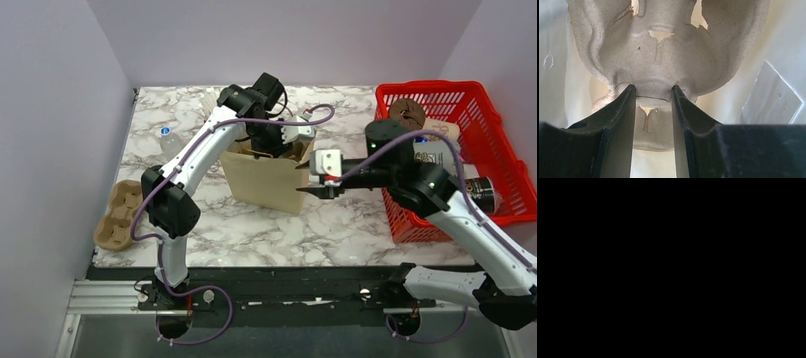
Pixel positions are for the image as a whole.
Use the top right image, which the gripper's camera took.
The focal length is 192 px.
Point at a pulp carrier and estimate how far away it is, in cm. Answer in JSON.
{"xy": [666, 19], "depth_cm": 14.3}
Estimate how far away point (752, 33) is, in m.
0.107
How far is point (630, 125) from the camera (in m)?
0.111
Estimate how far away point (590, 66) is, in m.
0.131
